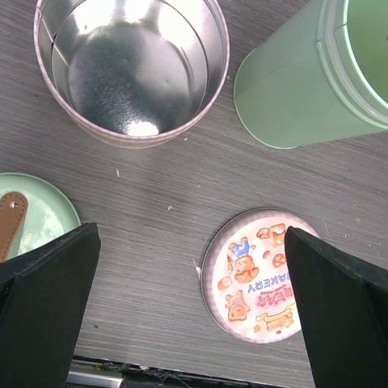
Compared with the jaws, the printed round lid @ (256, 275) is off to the right.
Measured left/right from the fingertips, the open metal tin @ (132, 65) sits 5.5cm left.
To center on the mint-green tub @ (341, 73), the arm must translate right.
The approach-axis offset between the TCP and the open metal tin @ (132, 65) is 18.6cm.
